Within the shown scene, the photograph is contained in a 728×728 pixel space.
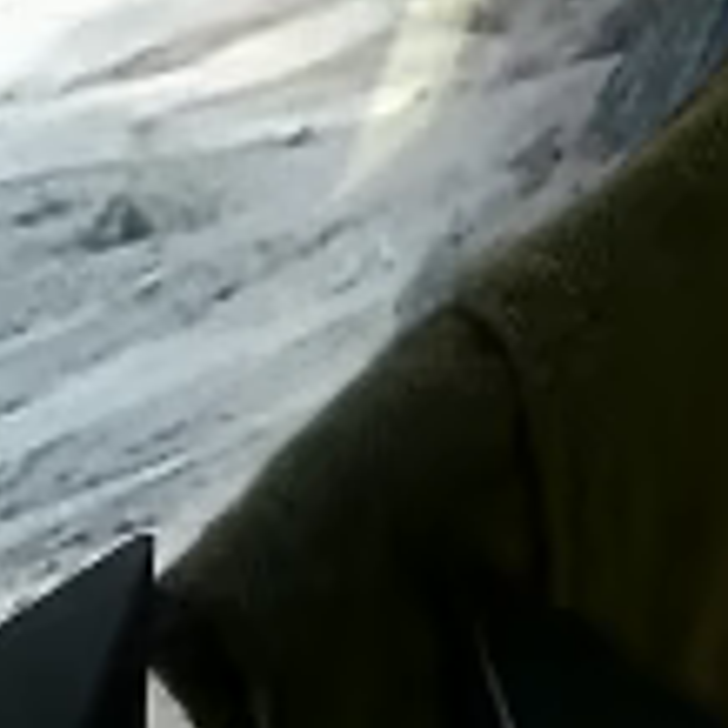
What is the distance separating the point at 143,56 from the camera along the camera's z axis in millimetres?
165

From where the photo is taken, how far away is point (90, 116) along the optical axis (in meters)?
0.165

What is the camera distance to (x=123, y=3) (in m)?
0.160

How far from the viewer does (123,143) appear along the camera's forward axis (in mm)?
169

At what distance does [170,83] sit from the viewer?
16.9 cm

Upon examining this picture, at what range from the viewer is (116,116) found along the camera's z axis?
167mm
